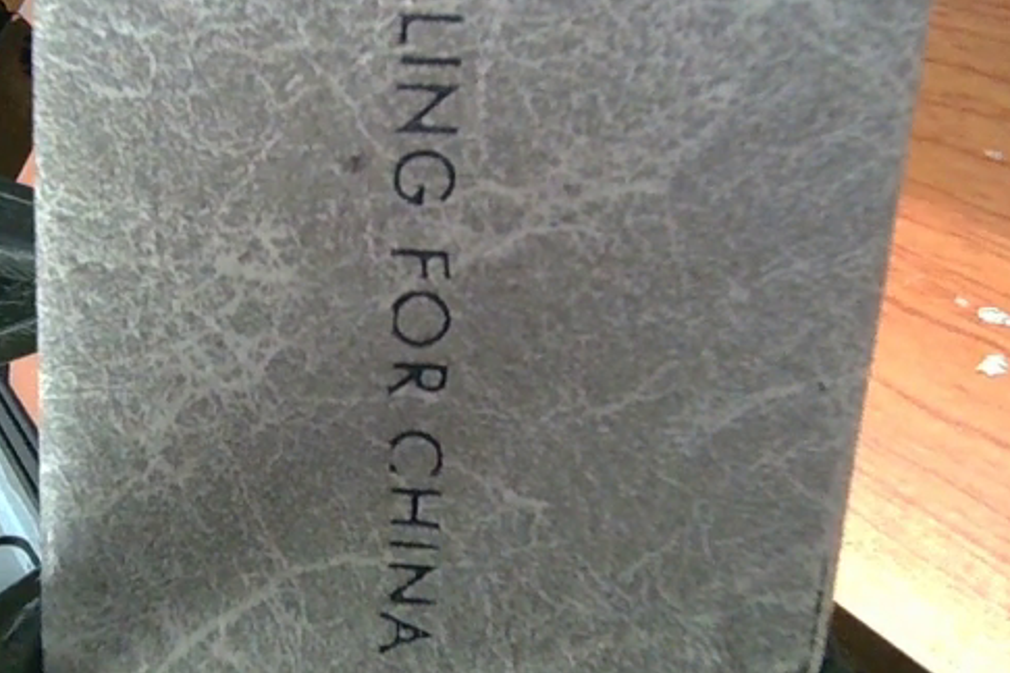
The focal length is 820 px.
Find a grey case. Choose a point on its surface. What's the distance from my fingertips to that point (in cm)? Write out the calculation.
Where the fingertips would meet: pixel (408, 572), depth ≈ 9.6 cm
Grey case: pixel (472, 133), depth ≈ 5.8 cm
Ahead = object depth - fingertip depth = 5.8 - 9.6 = -3.8 cm
Right of the fingertips ≈ 0.4 cm
Down from the fingertips ≈ -4.4 cm
Straight-line distance = √(ahead² + right² + down²) = √((-3.8)² + 0.4² + (-4.4)²) = 5.8 cm
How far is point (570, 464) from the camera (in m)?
0.062
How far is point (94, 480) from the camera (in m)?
0.064
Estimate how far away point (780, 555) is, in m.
0.062
